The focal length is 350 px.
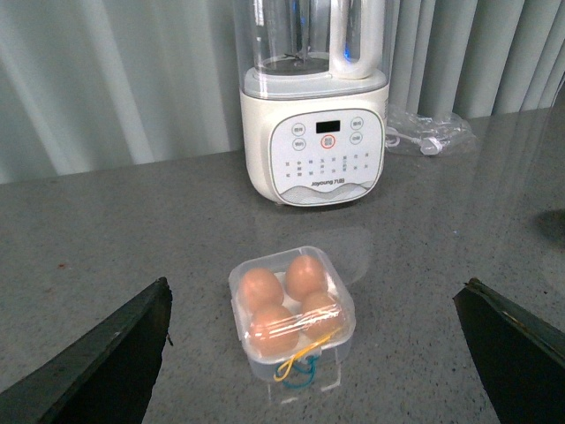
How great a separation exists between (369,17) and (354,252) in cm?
28.4

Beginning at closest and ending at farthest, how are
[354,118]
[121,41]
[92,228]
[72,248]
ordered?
[354,118]
[72,248]
[92,228]
[121,41]

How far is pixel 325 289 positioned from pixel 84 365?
0.257 metres

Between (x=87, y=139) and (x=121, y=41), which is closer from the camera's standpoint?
(x=121, y=41)

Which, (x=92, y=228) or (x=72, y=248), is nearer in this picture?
(x=72, y=248)

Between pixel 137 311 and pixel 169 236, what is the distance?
0.429m

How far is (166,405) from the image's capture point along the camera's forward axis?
0.290 meters

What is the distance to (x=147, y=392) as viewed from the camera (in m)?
0.087

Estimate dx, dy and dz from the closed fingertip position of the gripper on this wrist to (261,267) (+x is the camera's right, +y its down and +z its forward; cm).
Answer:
(-2.8, 2.6, 23.2)

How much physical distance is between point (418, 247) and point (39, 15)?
0.657 meters

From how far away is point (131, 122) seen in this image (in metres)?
0.655

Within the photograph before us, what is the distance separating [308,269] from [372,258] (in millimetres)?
132

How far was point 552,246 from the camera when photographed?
0.426m

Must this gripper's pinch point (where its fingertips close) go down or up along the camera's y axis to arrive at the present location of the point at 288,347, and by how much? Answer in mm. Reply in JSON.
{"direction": "down", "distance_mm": 84}

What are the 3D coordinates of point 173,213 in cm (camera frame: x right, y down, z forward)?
(-16.8, -0.7, 54.4)

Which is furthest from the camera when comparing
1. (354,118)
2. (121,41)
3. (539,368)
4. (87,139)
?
(87,139)

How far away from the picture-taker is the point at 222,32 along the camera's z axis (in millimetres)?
608

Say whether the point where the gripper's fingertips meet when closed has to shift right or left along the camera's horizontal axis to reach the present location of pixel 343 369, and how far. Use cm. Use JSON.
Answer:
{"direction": "right", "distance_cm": 4.5}

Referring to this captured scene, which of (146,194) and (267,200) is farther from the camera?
(146,194)

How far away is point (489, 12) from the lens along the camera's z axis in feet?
2.242

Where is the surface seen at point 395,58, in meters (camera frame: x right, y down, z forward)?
(0.213, -0.299, 0.659)

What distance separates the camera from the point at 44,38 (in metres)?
0.559

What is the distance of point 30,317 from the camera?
38.2 centimetres

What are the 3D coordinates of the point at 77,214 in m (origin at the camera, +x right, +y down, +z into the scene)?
(-0.328, -0.005, 0.561)

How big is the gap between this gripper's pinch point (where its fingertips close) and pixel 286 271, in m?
0.232

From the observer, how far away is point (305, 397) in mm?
290

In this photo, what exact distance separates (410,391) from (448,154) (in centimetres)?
49.2
